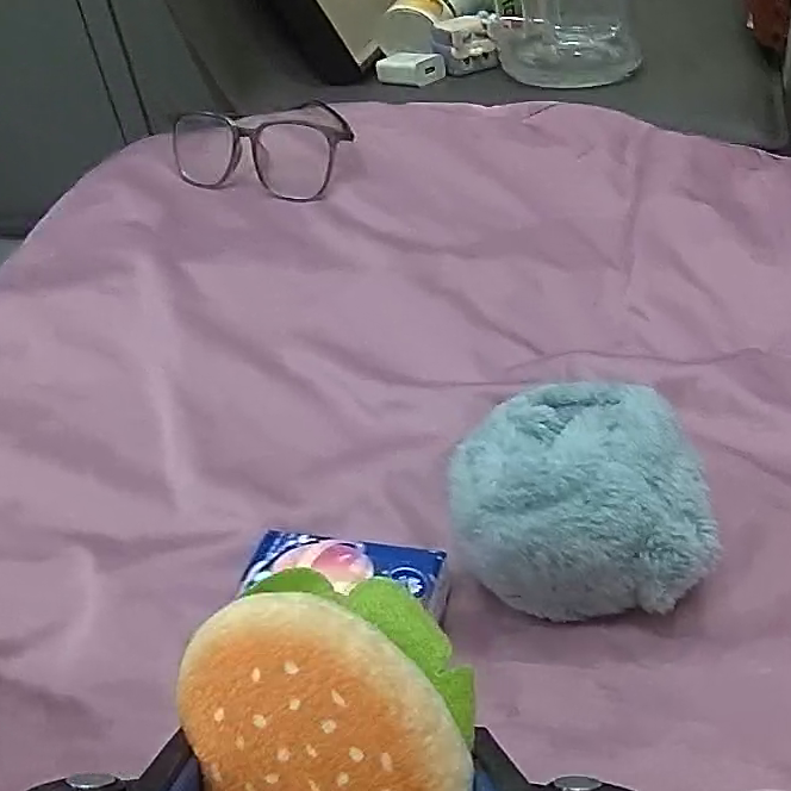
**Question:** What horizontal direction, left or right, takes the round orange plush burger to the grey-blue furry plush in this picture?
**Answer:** Right

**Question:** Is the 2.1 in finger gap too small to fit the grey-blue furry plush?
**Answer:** Yes

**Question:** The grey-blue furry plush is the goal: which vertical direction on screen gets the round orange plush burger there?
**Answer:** Up

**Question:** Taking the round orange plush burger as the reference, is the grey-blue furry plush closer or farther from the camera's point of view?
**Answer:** Farther

